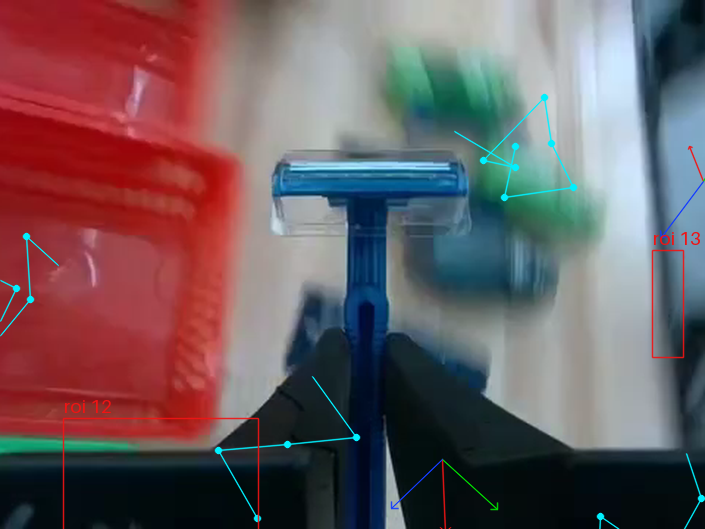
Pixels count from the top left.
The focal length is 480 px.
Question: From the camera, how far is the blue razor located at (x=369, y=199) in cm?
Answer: 9.9

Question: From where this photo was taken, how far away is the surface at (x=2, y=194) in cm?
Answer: 19.9

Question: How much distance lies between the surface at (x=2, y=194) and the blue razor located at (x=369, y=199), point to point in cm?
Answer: 18.9

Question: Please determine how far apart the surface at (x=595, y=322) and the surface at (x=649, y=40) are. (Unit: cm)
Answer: 30.5

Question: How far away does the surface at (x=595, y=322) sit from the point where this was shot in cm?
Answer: 33.0

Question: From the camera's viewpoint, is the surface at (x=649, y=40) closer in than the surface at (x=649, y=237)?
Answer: no

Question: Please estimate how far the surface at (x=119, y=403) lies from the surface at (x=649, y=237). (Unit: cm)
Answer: 38.7

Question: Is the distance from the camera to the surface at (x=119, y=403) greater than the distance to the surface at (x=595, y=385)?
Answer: no

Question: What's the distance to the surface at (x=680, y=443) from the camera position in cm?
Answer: 33.0

